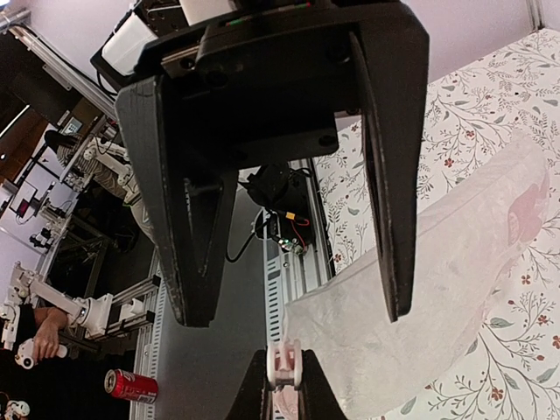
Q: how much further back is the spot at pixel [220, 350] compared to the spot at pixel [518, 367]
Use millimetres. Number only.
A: 289
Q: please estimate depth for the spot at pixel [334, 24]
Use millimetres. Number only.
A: 71
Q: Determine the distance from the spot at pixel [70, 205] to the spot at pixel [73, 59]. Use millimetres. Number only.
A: 3387
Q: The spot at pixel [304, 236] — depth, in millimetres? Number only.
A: 549
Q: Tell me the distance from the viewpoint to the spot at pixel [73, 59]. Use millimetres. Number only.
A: 523
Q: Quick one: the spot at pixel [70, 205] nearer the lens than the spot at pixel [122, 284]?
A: No
